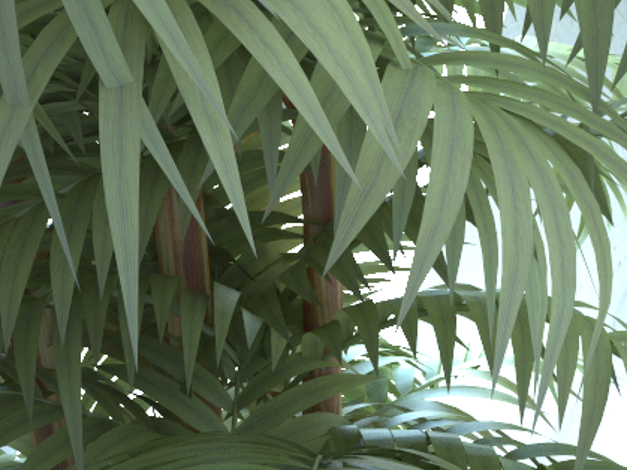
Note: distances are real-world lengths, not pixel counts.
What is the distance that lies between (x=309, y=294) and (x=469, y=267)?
1.64m

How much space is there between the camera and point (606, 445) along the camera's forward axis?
2.59m

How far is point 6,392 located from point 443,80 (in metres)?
0.34

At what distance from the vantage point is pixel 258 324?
665mm

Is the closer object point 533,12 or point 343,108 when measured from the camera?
point 343,108

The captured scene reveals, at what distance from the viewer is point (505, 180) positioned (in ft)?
1.29

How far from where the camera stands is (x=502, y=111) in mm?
431

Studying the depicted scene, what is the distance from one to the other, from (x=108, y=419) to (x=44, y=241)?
0.10 meters

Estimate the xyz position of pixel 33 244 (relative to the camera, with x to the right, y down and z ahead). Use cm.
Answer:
(-12, 0, 59)

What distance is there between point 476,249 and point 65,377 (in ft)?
5.43

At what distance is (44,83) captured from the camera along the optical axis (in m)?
0.33

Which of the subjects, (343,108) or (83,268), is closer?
(343,108)

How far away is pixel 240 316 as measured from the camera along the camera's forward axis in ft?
2.31

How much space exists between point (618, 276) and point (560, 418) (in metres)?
1.89

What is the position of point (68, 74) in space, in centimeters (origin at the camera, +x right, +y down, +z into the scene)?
(-12, -8, 64)

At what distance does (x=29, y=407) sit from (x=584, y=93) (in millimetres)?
279

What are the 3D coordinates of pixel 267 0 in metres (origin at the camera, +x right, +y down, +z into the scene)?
(-0.01, -0.06, 0.35)

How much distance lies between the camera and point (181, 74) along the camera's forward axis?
0.32 meters

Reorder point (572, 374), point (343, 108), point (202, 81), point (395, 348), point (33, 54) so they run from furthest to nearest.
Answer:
1. point (395, 348)
2. point (572, 374)
3. point (343, 108)
4. point (33, 54)
5. point (202, 81)

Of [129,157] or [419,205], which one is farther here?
[419,205]

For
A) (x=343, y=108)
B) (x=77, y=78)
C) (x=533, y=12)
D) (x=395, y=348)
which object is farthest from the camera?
(x=395, y=348)

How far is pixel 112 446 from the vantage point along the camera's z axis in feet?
2.16

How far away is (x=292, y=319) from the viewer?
0.75m
